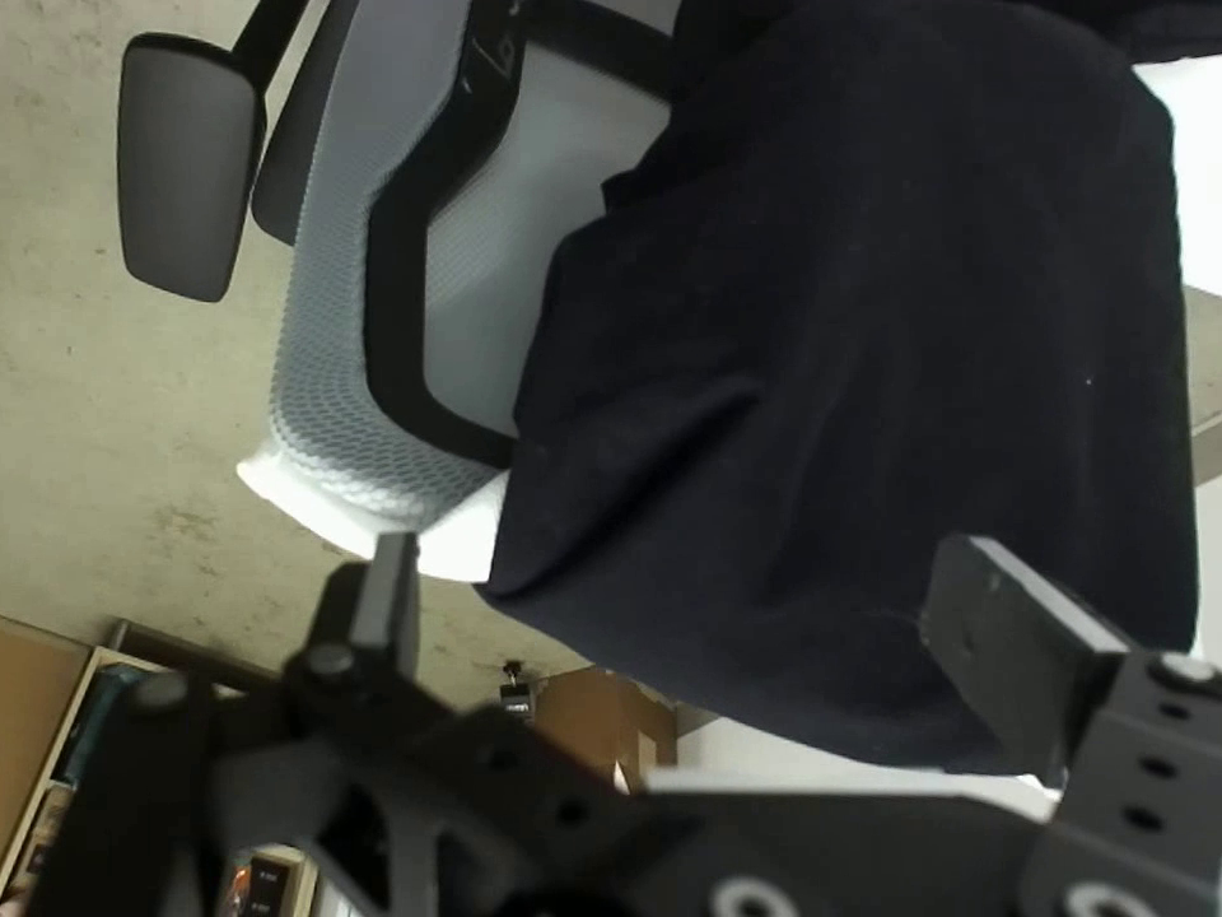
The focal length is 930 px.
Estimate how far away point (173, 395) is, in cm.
198.6
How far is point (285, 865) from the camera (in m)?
2.629
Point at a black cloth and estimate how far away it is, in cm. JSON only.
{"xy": [864, 358], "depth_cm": 21.8}
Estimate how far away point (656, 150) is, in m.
0.270
